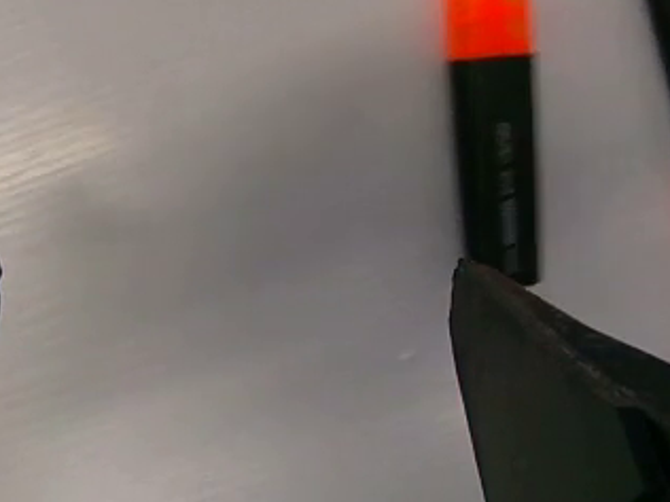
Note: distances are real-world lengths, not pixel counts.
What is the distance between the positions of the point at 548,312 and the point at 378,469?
173 millimetres

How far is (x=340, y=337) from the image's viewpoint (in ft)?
0.886

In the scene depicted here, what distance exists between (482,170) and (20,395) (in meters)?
0.158

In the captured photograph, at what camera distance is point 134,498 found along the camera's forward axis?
262 mm

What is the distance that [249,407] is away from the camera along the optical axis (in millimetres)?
266

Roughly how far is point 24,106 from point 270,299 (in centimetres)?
9.6

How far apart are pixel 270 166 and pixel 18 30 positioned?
87 millimetres

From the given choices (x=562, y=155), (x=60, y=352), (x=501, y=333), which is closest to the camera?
(x=501, y=333)

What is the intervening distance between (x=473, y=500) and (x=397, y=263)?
0.083 metres

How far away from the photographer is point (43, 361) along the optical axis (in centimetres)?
25.1

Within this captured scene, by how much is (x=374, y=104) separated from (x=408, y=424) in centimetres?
10.4

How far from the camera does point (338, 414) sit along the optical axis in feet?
0.894

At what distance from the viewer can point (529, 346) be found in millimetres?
109

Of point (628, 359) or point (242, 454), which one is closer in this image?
point (628, 359)

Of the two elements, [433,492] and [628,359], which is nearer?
[628,359]

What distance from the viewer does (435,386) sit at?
278 millimetres

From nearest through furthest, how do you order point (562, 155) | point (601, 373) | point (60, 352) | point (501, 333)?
1. point (601, 373)
2. point (501, 333)
3. point (60, 352)
4. point (562, 155)

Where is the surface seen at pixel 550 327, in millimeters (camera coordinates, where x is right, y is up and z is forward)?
(27, -10, 112)

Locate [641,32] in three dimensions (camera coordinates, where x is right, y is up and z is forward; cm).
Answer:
(10.1, 7.2, 28.0)

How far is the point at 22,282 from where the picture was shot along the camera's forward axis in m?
0.247

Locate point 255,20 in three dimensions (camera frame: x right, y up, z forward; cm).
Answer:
(-2.5, 7.2, 25.3)

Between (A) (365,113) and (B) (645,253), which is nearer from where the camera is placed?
(A) (365,113)

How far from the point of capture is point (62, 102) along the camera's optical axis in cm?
24.4
